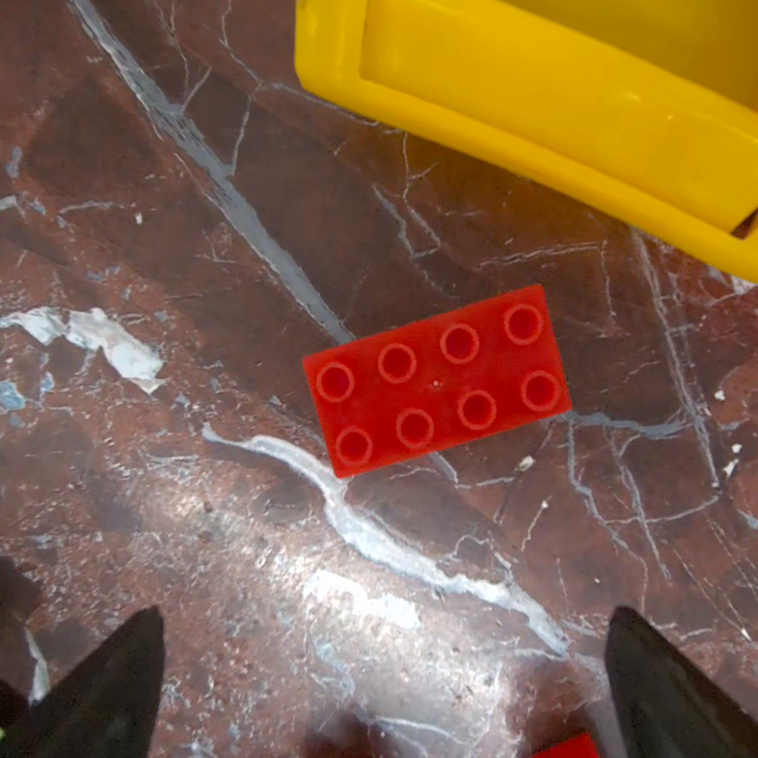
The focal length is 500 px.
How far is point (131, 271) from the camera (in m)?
0.147
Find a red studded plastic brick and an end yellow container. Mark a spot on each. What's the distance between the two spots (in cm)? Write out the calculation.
Red studded plastic brick: at (451, 380), depth ≈ 12.7 cm
End yellow container: at (725, 76), depth ≈ 13.4 cm
Difference across the image ≈ 10.7 cm
Depth difference = 13.4 - 12.7 = 0.7 cm
Straight-line distance = √(difference across the image² + depth difference²) = √(10.7² + 0.7²) = 10.7 cm
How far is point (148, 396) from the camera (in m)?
0.150
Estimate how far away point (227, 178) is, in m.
0.143
